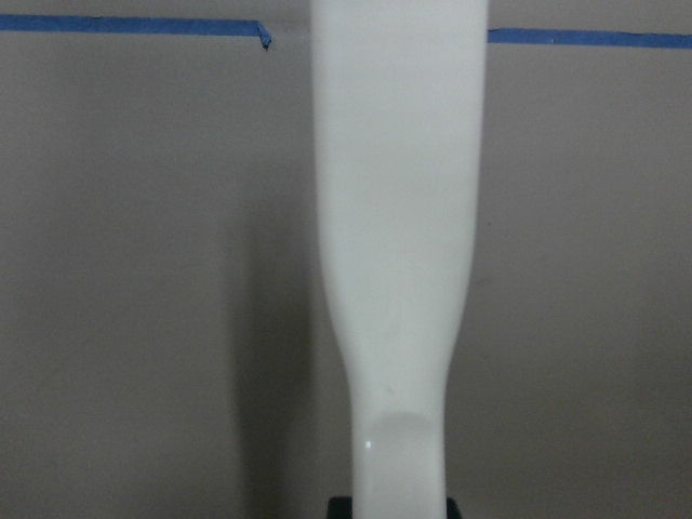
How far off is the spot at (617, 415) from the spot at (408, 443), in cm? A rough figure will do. 34
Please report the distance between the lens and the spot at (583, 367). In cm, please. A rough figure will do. 38
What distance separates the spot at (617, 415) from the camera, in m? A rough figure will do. 0.39
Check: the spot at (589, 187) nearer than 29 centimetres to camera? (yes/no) no
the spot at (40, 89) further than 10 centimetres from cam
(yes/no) yes
